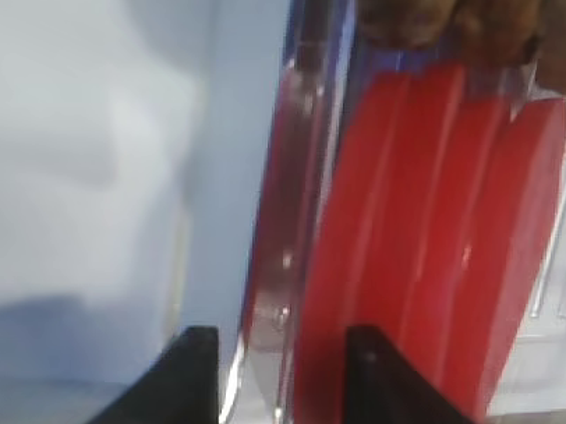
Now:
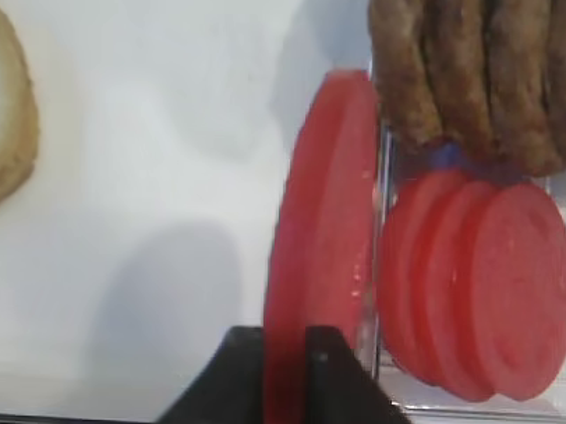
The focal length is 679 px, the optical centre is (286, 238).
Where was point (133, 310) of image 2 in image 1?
out of view
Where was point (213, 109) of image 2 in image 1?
out of view
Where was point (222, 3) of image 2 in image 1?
out of view
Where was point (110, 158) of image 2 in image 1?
out of view
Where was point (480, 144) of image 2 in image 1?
[506, 44]
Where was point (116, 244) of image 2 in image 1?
out of view
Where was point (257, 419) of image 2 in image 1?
on the gripper
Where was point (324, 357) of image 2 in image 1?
on the gripper
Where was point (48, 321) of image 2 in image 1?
out of view
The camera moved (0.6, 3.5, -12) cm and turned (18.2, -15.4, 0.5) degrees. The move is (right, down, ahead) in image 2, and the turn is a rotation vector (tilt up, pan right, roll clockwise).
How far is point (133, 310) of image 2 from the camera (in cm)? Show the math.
In image 1: out of view, so can't triangulate
Depth by eye ≈ 26.8 cm
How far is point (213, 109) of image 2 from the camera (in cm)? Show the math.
In image 1: out of view, so can't triangulate
Depth by eye ≈ 26.8 cm
